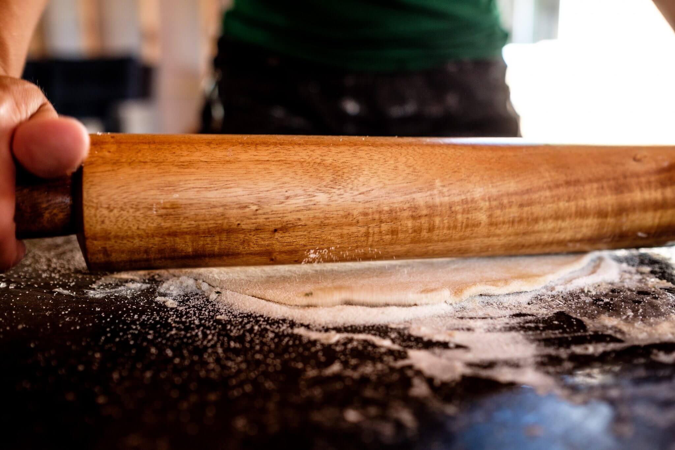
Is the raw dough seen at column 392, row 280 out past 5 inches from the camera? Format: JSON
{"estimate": true}
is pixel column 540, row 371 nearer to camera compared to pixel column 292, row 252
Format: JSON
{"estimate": true}
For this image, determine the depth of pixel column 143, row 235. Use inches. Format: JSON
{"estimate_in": 8.8}
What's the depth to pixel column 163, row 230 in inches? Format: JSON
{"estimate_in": 8.8}
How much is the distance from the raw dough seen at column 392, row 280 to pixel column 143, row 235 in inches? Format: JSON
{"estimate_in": 3.9}
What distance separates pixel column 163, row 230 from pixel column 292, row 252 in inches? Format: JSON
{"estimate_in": 1.9}
